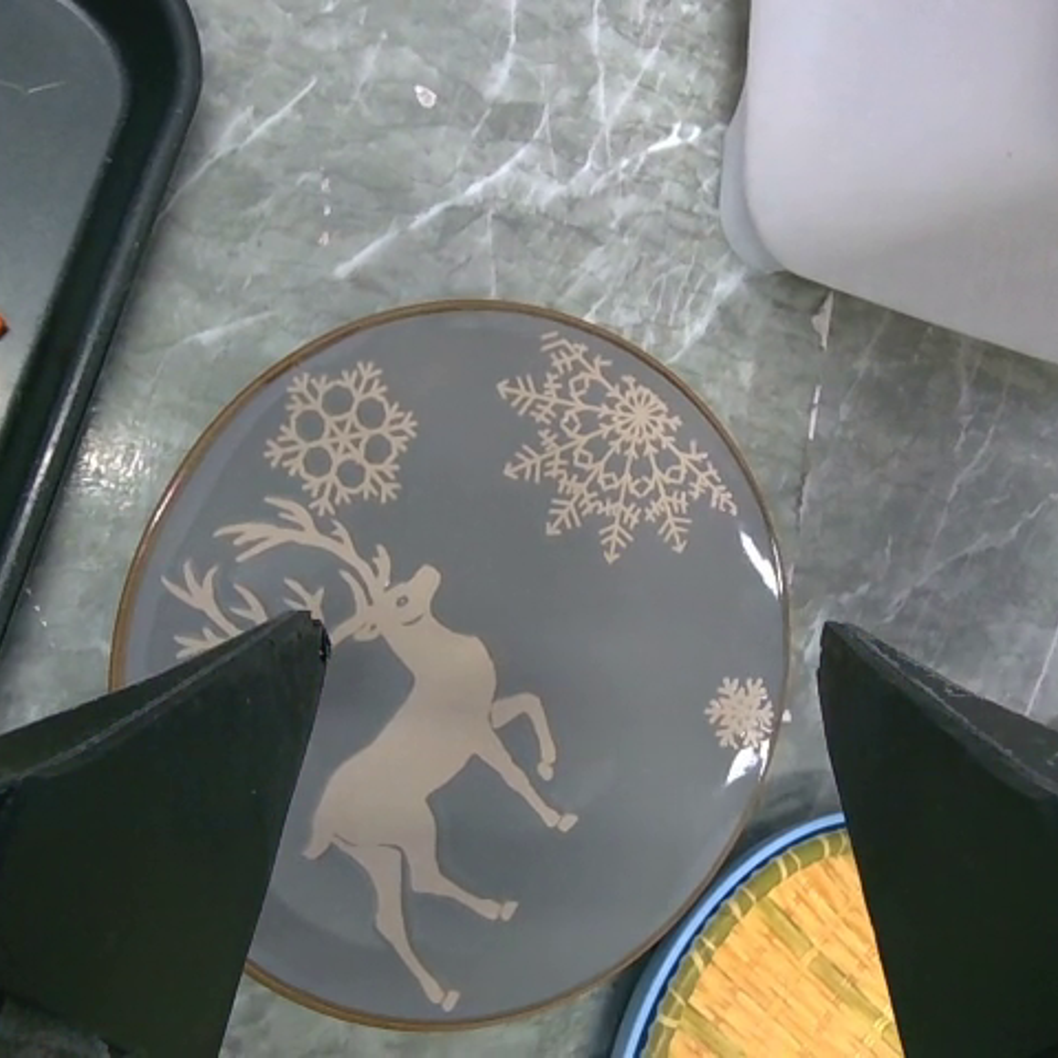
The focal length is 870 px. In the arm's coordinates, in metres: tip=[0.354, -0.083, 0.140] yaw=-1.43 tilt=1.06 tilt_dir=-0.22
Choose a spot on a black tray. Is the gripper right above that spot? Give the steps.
Black tray: at (45, 109)
Where the gripper would land: (370, 619)
Gap right in the picture: about -0.087 m
Gap up in the picture: about 0.128 m
Picture right, in the arm's axes = (cos(yaw), sin(yaw)) = (cos(-1.43), sin(-1.43)) = (0.140, -0.990)
Picture up, in the arm's axes = (-sin(yaw), cos(yaw)) = (0.990, 0.140)
Move = gap right * picture right + gap up * picture up = -0.087 * (0.140, -0.990) + 0.128 * (0.990, 0.140) = (0.115, 0.104) m
New position = tip + move = (0.354, -0.083) + (0.115, 0.104) = (0.469, 0.021) m
Distance to move = sqrt(0.115^2 + 0.104^2) = 0.155 m
Lined up (within 0.02 m)? 0.155 >= 0.02, so no
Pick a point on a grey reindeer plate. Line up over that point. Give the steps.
Grey reindeer plate: at (521, 527)
Where the gripper would land: (370, 619)
Gap right in the picture: about 0.047 m
Gap up in the picture: about 0.029 m
Picture right, in the arm's axes = (cos(yaw), sin(yaw)) = (cos(-1.43), sin(-1.43)) = (0.140, -0.990)
Picture up, in the arm's axes = (-sin(yaw), cos(yaw)) = (0.990, 0.140)
Move = gap right * picture right + gap up * picture up = 0.047 * (0.140, -0.990) + 0.029 * (0.990, 0.140) = (0.035, -0.042) m
New position = tip + move = (0.354, -0.083) + (0.035, -0.042) = (0.389, -0.125) m
Distance to move = sqrt(0.035^2 + (-0.042)^2) = 0.055 m
Already lined up (within 0.02 m)? 0.055 >= 0.02, so no
